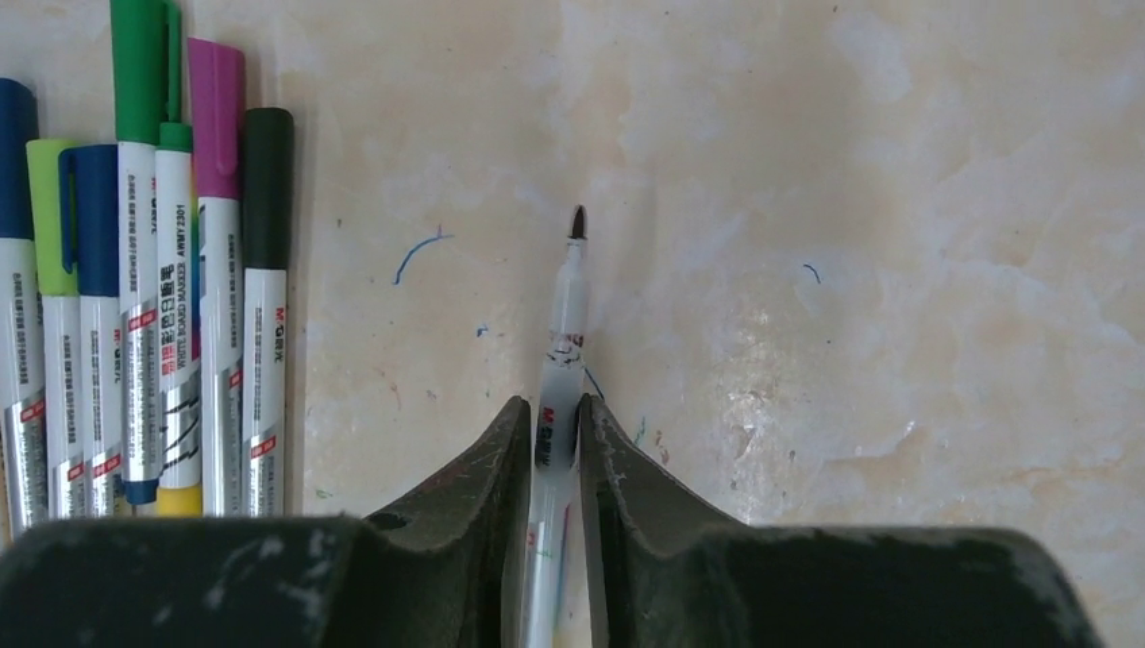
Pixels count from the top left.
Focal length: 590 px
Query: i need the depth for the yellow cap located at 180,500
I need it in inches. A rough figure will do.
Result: 7 inches
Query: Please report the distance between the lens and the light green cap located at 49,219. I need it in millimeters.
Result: 158 millimeters
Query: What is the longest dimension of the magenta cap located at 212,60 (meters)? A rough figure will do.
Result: 0.04 meters
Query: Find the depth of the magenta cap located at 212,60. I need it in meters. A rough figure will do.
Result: 0.15 meters
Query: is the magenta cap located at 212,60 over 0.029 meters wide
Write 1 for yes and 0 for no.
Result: 0
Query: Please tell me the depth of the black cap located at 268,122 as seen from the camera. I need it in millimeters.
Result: 152 millimeters
